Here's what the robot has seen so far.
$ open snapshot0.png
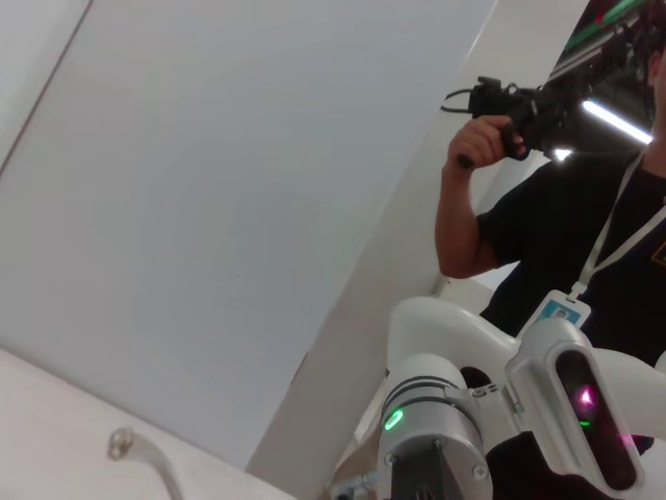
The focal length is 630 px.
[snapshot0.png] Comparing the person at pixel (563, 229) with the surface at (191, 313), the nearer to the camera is the surface at (191, 313).
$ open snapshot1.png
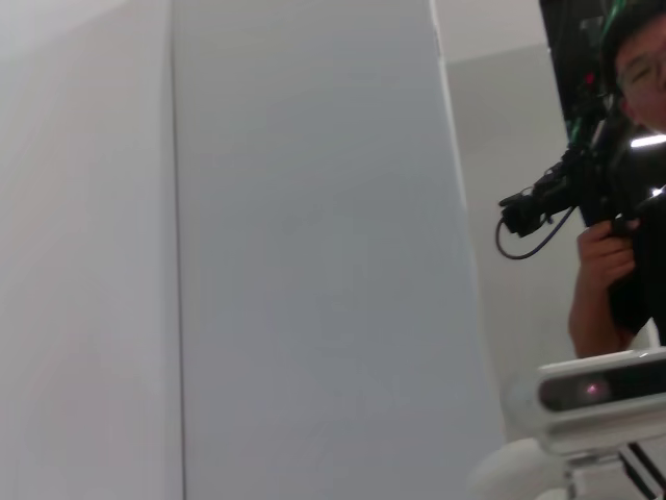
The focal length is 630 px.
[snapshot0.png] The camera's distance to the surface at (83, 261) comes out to 67.2 centimetres.
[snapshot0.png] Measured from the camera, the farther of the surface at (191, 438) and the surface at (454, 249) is the surface at (454, 249).
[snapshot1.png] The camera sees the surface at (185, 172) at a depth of 82.3 centimetres.
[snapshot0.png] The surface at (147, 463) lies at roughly 63.1 centimetres from the camera.
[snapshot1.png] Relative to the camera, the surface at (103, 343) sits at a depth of 65.7 centimetres.
